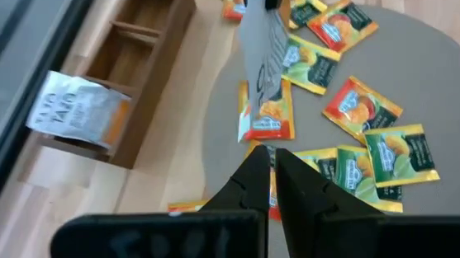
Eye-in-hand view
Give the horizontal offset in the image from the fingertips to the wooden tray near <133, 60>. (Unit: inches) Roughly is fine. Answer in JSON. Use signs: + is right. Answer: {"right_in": -6}
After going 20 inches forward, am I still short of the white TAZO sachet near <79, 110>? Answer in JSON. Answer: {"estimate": false}
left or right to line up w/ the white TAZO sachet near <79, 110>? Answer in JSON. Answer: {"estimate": "left"}
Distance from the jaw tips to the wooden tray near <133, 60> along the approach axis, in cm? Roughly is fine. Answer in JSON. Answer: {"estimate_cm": 25}
